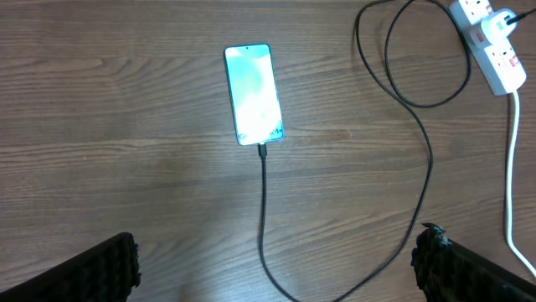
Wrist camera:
[request] Am I, at my fingertips, closer than 20 cm to the phone at (248, 58)? Return a boolean.
[reply] False
